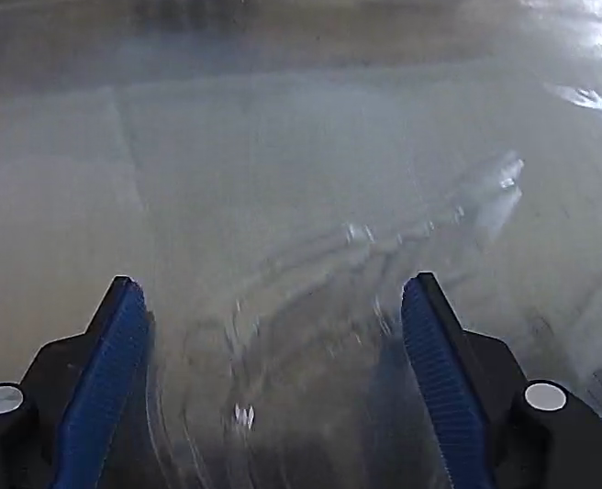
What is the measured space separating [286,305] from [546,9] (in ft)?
0.498

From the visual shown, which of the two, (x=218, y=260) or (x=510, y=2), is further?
(x=510, y=2)

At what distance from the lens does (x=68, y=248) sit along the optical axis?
0.138 m

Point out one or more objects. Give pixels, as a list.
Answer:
- clear plastic clamshell tray [277, 424]

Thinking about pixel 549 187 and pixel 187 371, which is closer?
pixel 187 371

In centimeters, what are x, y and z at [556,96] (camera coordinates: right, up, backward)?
(8.8, 4.7, -17.3)

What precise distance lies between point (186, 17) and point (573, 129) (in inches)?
5.29

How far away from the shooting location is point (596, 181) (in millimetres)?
163

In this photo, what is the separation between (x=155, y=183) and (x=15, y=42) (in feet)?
0.254

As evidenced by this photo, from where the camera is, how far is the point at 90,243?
139 mm

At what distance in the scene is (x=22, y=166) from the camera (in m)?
0.144

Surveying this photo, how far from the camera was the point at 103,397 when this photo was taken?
9.3cm

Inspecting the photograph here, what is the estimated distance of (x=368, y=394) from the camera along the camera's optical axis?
134 millimetres

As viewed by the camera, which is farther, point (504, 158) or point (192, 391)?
point (504, 158)

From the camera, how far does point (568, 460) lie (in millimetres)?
68

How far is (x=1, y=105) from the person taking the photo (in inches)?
5.96

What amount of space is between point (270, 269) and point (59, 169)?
0.213ft

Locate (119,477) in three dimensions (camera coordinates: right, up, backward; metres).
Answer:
(-0.041, -0.056, -0.120)
